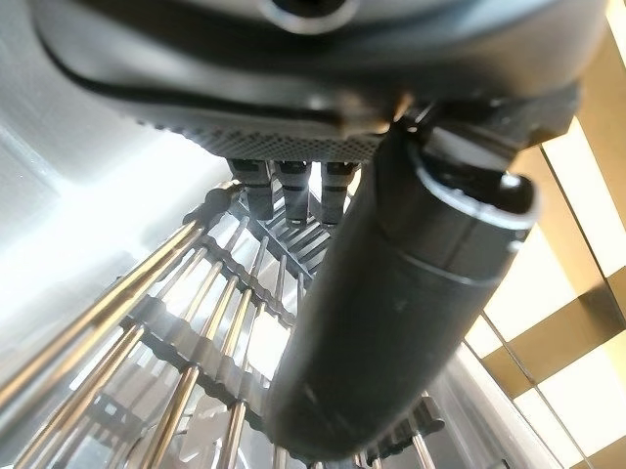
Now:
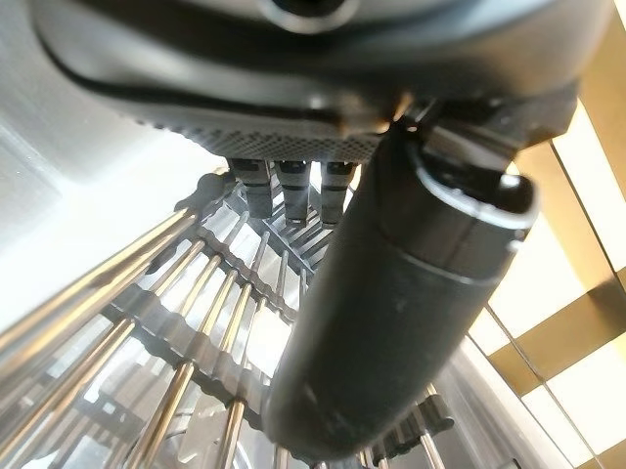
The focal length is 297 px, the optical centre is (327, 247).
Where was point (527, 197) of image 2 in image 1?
on the gripper
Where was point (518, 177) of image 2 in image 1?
on the gripper
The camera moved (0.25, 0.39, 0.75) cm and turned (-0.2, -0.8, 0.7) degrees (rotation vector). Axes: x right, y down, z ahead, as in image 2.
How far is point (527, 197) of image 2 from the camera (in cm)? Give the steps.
Same point in image 1: it moves with the camera, so can't triangulate
Estimated depth ≈ 5.8 cm
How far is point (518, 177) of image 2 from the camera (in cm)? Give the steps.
Same point in image 1: it moves with the camera, so can't triangulate
Estimated depth ≈ 5.8 cm
